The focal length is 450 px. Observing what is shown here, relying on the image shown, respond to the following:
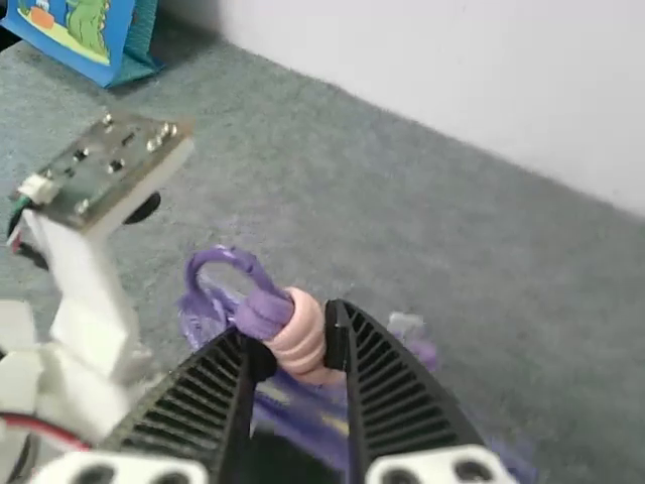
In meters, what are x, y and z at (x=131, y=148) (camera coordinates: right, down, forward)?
(-0.053, -0.025, 0.121)

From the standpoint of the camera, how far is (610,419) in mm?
334

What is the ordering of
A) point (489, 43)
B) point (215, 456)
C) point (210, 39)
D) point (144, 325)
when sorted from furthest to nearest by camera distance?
point (210, 39)
point (489, 43)
point (144, 325)
point (215, 456)

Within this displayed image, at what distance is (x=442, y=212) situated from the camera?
0.441 metres

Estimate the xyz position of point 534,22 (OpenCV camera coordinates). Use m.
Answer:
(0.169, -0.183, 0.379)

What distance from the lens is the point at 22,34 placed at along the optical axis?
56.4 centimetres

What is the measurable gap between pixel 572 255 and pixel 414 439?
1.289 ft

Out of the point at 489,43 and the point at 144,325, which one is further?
the point at 489,43

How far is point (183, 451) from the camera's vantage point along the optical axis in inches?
3.11

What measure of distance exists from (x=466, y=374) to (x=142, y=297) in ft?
0.883

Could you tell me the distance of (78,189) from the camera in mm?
114

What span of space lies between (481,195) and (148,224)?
322 mm

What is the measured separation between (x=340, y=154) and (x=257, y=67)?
6.96 inches

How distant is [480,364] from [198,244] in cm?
26.1

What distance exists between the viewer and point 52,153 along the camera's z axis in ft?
1.544

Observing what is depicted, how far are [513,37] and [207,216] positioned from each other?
12.50 inches

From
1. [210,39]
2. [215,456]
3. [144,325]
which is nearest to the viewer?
[215,456]

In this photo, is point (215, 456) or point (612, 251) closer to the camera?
point (215, 456)

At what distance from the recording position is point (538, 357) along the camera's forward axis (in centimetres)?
36.1

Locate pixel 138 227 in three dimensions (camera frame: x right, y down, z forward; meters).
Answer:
(-0.178, -0.014, 0.421)

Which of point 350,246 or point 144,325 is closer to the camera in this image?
point 144,325

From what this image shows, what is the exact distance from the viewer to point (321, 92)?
0.537m

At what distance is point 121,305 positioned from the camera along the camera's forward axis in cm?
12.2
